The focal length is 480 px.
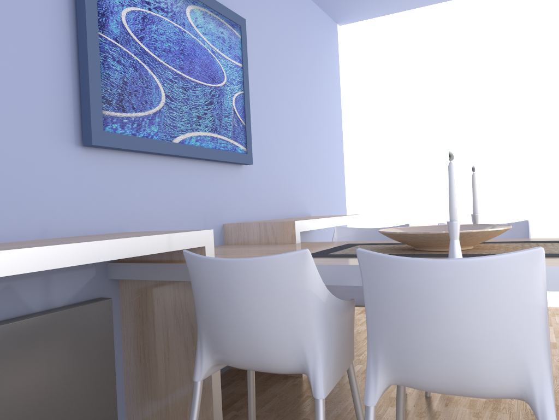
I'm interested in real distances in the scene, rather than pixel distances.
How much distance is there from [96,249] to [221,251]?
0.95 m

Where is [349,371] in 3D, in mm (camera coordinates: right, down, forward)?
(240, 552, 1656)

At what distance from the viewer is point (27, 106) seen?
1.73 metres

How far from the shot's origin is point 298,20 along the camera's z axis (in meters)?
3.91

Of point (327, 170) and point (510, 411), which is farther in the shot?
point (327, 170)

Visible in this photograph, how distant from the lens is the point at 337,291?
8.99 ft

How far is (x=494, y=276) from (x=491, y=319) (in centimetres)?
10

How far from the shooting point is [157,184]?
2.32 meters

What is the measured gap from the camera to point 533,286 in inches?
43.3

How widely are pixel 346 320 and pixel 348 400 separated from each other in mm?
871

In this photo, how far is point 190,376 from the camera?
1917 millimetres

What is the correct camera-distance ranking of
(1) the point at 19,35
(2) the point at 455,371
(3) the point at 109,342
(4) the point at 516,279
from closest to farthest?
(4) the point at 516,279, (2) the point at 455,371, (1) the point at 19,35, (3) the point at 109,342

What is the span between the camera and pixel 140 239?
1.56 m

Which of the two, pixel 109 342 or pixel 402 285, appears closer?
pixel 402 285

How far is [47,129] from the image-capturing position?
1.80 meters

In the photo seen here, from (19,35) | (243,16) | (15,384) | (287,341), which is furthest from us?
(243,16)

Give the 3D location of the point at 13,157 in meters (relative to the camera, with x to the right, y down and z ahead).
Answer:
(-0.92, -0.18, 1.67)

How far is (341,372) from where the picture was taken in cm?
151

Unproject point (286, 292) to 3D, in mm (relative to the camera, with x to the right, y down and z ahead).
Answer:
(19, 232, 1365)

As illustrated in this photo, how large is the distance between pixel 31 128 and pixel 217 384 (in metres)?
1.18

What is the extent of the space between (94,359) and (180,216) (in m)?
0.85

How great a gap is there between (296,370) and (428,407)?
1.02 meters
